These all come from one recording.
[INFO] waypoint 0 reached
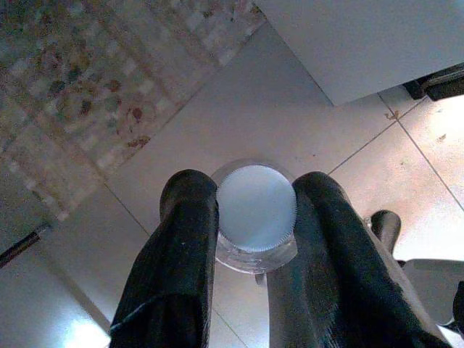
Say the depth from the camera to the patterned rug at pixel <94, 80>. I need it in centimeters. 61.0
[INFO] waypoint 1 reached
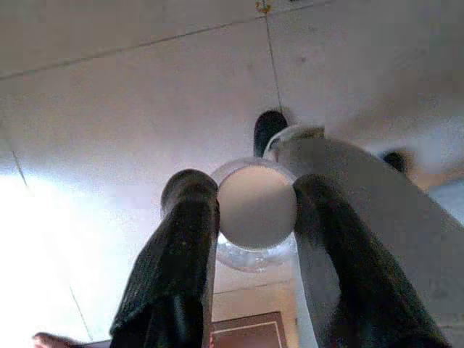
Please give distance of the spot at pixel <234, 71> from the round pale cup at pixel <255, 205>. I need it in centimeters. 54.1
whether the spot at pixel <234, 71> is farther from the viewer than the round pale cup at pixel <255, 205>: yes
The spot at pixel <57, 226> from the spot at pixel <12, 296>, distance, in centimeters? 26.3
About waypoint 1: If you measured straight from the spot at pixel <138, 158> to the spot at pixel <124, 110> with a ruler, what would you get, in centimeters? 10.8
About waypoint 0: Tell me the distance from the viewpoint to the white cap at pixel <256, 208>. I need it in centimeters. 9.3
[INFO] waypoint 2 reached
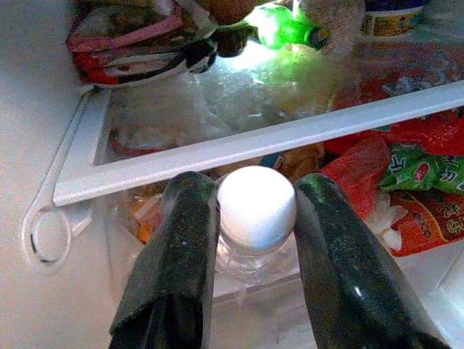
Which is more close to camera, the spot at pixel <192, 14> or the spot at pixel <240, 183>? spot at pixel <240, 183>
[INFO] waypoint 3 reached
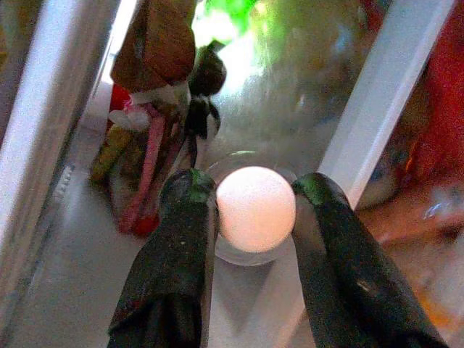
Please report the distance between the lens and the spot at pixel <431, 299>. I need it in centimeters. 27.2
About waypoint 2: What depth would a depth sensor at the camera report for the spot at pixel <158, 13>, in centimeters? 41.1
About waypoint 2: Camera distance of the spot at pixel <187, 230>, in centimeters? 6.6
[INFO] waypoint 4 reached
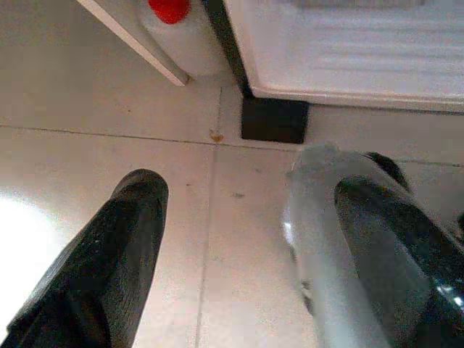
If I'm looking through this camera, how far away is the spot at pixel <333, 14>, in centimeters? 41.0
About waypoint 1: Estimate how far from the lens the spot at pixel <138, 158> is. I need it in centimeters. 64.9
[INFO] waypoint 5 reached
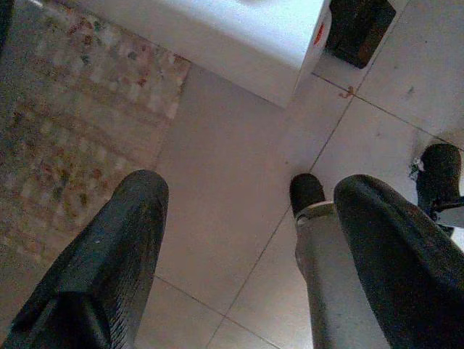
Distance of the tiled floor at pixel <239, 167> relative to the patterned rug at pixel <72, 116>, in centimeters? 40.9
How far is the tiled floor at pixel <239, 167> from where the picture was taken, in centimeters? 62.8
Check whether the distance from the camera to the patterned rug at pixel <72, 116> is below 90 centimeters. yes
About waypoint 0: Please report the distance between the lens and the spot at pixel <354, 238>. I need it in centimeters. 6.4
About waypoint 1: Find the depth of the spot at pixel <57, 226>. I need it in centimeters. 70.4
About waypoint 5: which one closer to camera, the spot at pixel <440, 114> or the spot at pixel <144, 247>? spot at pixel <144, 247>
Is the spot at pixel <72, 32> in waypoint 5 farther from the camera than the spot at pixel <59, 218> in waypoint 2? yes
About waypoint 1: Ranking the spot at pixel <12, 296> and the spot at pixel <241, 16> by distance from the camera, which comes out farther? spot at pixel <12, 296>
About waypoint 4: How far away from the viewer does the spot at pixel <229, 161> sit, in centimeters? 53.9
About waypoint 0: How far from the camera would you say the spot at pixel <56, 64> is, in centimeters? 60.6
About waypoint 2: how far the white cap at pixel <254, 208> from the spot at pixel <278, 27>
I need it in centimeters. 42.2
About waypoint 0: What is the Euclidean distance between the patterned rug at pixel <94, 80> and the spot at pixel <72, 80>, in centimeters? 4.7
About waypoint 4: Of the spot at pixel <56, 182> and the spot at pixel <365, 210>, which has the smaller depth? spot at pixel <365, 210>
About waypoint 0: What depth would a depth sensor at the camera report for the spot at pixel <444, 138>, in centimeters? 59.5
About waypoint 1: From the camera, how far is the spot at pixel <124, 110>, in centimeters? 62.2
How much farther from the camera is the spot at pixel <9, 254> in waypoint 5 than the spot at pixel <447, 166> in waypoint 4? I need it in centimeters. 29.3
